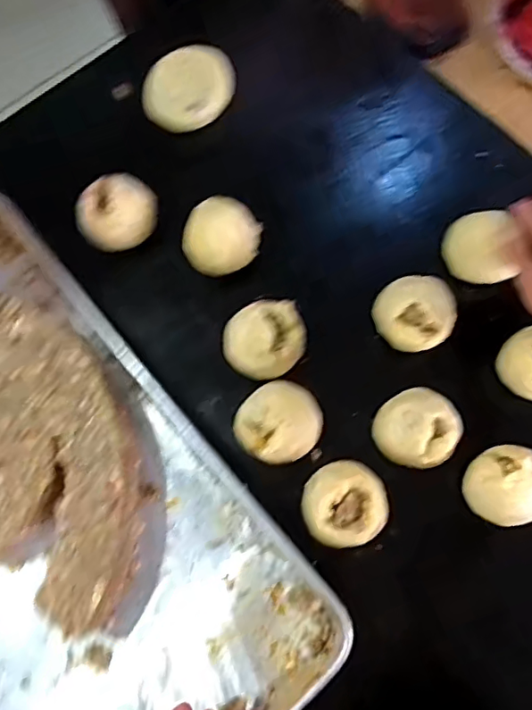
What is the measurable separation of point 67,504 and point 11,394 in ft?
0.395

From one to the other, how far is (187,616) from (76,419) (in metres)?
0.214

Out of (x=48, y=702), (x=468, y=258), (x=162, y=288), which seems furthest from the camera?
(x=162, y=288)

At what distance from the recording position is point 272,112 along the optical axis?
0.885m

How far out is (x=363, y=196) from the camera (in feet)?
2.236

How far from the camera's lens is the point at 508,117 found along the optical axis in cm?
73.3

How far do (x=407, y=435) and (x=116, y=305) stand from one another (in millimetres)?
345

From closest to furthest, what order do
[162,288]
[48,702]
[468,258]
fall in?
1. [48,702]
2. [468,258]
3. [162,288]

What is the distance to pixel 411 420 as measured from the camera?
512 millimetres

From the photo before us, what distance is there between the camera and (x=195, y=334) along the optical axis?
1.989 feet

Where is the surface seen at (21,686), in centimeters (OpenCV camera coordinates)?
(-22.4, 30.4, 50.2)

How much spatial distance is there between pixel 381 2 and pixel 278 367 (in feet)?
1.687

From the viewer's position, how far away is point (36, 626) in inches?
20.35

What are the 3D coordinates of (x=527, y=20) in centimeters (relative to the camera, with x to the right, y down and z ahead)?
(31.5, -40.1, 65.4)

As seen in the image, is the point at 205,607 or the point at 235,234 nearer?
the point at 205,607

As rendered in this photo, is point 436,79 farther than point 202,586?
Yes

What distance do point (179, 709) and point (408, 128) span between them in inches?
25.23

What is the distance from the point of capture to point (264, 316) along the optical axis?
53.2cm

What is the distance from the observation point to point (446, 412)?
523 mm

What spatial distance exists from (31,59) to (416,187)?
1.208 meters

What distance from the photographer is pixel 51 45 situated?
1.366 meters

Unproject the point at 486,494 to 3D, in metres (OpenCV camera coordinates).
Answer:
(0.205, 0.130, 0.510)

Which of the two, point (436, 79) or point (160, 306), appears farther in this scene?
point (436, 79)
